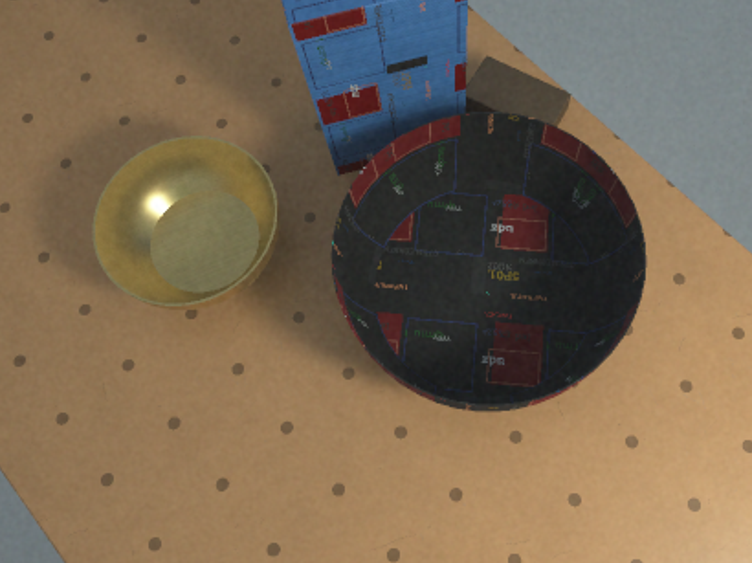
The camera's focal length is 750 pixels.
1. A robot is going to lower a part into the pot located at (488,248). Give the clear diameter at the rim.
20.1 centimetres
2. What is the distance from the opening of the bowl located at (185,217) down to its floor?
4.4 centimetres
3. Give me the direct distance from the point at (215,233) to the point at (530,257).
24.3 centimetres
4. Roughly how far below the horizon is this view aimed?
71 deg
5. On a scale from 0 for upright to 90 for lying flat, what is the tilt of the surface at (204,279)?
90 deg
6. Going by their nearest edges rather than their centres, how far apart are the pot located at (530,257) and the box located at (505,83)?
3.3 centimetres
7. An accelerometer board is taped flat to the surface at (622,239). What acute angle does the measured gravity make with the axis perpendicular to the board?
81 deg
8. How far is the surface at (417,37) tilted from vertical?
0 deg
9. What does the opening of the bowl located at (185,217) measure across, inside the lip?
12.8 centimetres
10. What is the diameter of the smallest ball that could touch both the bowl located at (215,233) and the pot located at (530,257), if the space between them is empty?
5.0 centimetres
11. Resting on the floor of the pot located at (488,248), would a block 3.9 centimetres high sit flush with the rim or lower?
Yes
